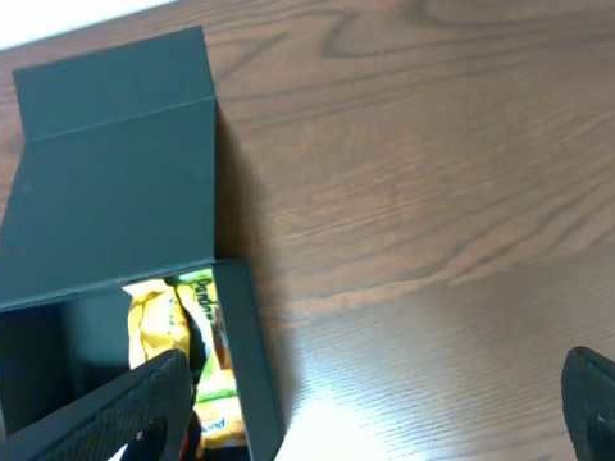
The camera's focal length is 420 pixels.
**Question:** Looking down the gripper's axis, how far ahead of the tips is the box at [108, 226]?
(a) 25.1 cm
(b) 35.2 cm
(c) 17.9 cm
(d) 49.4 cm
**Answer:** (a) 25.1 cm

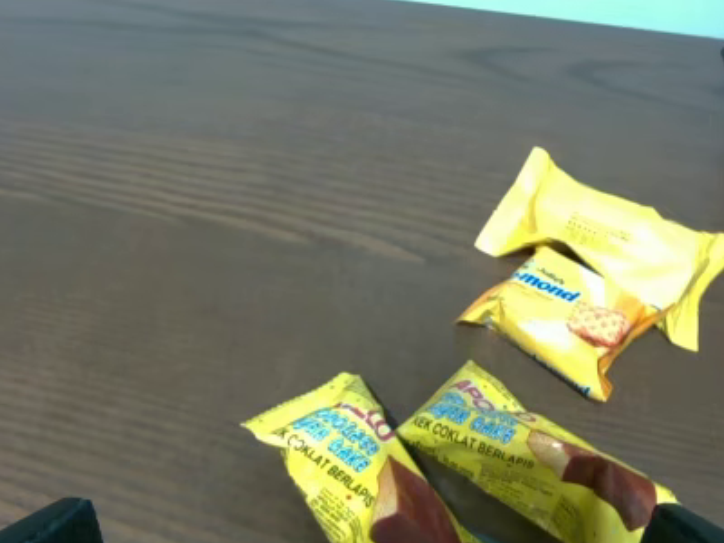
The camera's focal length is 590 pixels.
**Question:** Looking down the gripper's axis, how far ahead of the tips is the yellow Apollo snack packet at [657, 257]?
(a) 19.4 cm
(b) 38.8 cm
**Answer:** (a) 19.4 cm

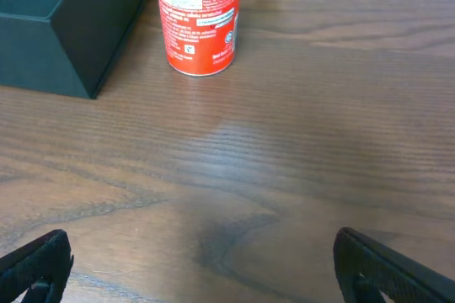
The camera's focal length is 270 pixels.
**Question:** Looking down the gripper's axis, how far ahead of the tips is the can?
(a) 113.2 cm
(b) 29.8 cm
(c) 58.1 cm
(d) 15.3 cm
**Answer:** (d) 15.3 cm

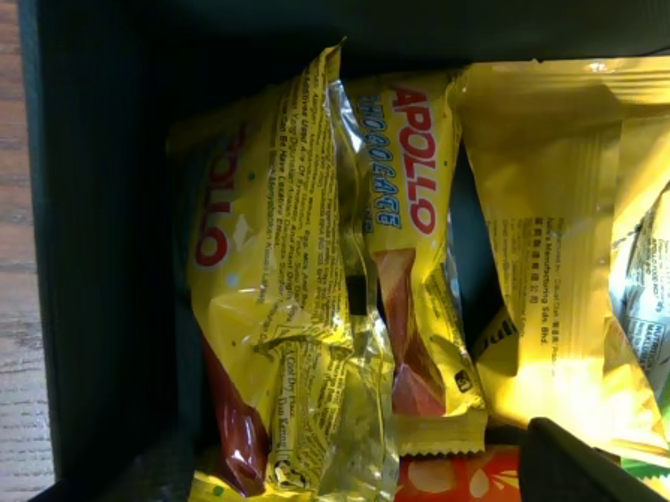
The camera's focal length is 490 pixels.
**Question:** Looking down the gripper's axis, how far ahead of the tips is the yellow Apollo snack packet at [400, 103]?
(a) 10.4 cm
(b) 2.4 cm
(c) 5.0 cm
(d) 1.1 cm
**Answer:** (c) 5.0 cm

